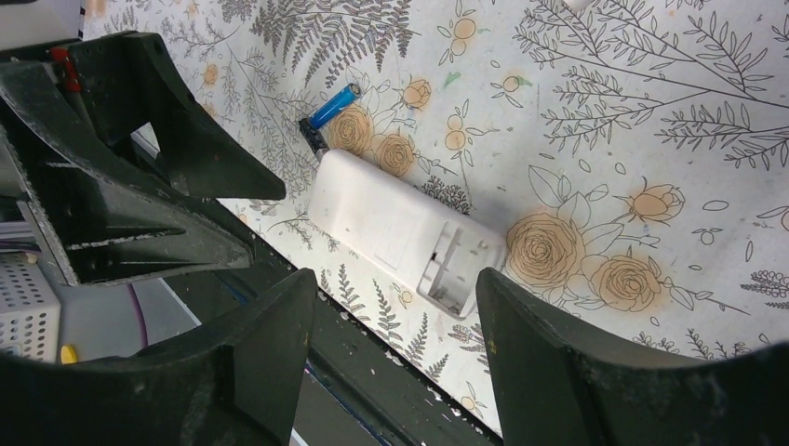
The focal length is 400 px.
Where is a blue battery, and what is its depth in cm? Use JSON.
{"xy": [349, 95], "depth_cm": 26.0}
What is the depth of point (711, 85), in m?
0.164
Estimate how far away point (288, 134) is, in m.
0.307
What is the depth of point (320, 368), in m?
0.308
